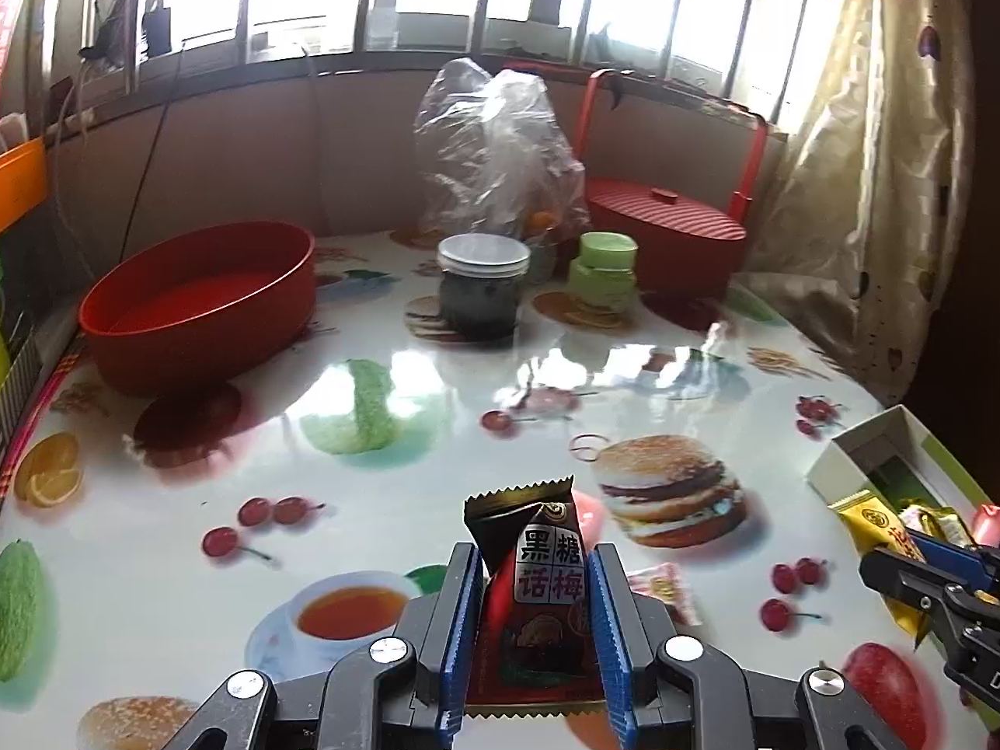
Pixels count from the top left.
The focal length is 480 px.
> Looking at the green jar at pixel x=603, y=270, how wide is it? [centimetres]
Roughly 5.9 centimetres.
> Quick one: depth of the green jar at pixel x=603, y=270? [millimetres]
Close to 394 millimetres.
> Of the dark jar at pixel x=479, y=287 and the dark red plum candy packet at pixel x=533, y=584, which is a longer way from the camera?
The dark jar is the farther one.
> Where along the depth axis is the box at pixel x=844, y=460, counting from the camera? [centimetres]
25.8 centimetres.
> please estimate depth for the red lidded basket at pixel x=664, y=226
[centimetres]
Around 43.3 centimetres.
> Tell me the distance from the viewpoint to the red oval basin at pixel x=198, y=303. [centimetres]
Somewhere near 35.3 centimetres.
